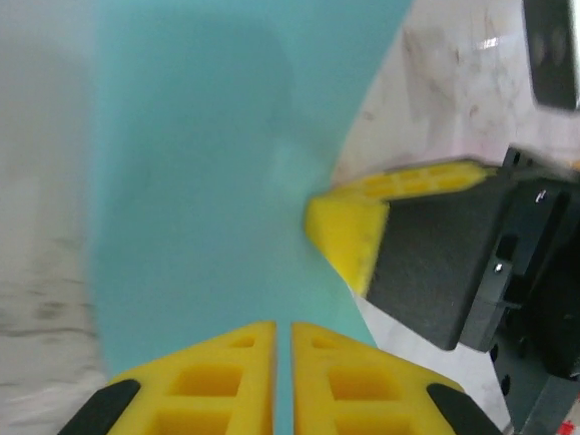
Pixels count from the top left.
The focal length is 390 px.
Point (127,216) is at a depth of 0.105 m.
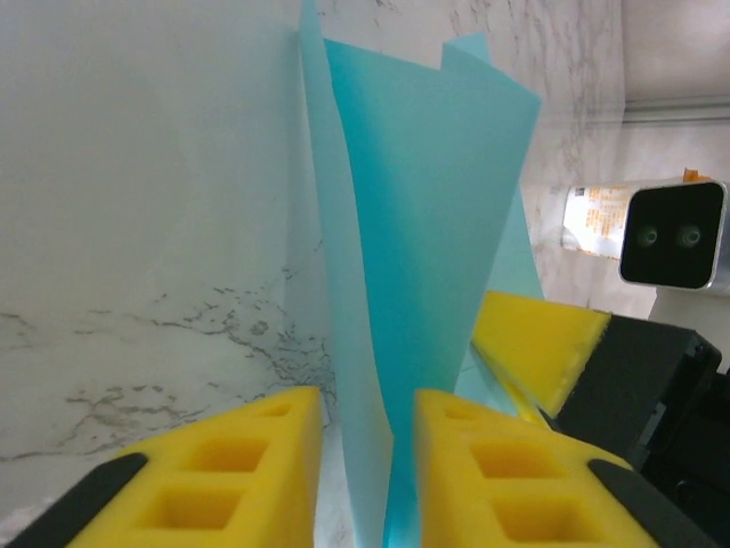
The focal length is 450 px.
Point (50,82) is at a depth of 0.072 m.
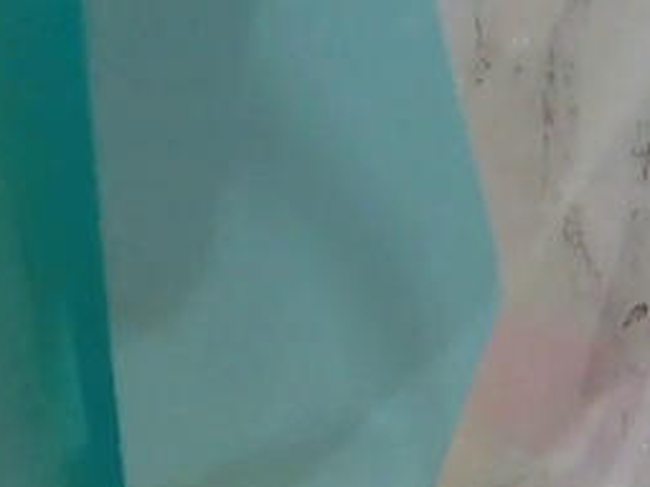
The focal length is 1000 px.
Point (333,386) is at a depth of 0.121 m.
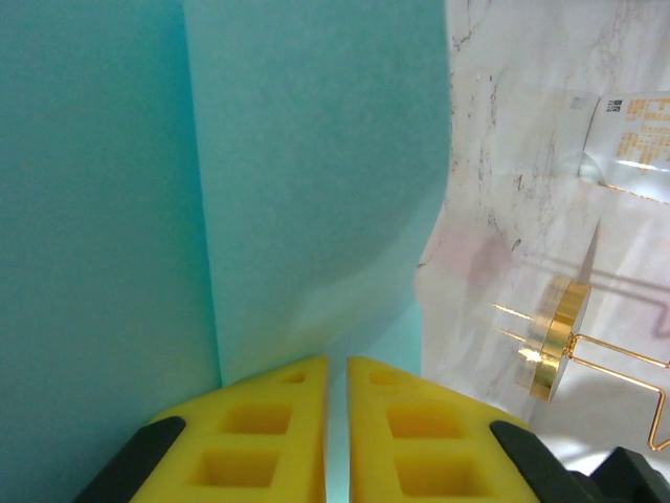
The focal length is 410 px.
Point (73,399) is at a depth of 0.053 m.
